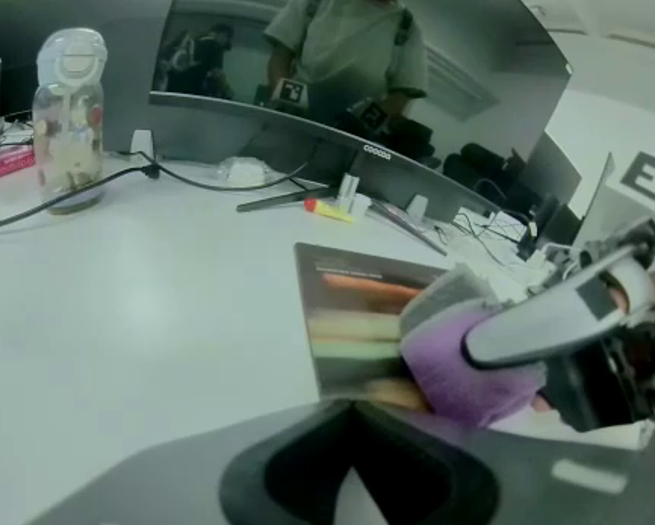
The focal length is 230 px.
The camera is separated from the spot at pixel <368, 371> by 129 millimeters.
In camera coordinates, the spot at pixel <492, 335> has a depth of 92 millimeters.
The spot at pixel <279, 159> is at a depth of 388 millimeters.
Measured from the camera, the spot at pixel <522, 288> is 381 millimeters away.
